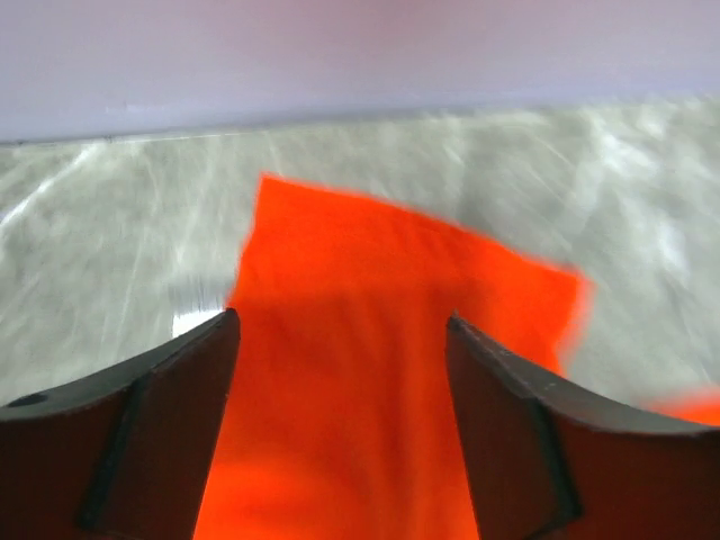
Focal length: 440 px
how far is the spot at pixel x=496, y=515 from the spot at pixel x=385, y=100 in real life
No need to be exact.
17 centimeters
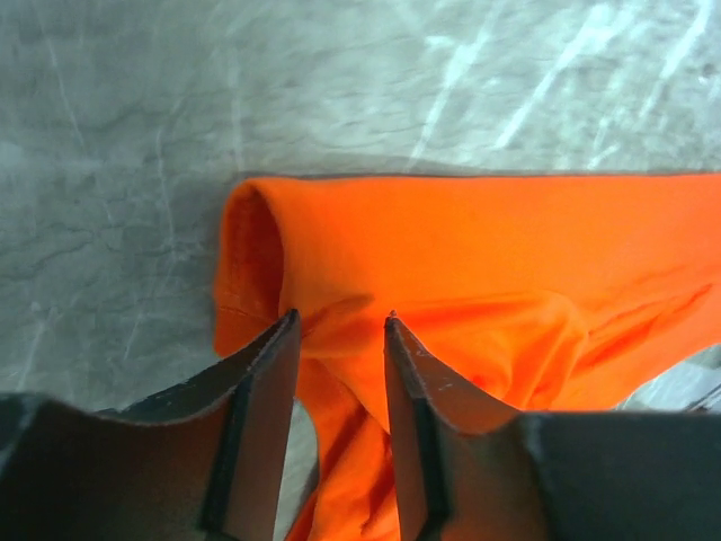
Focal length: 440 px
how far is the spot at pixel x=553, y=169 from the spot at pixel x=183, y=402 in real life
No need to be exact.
22 centimeters
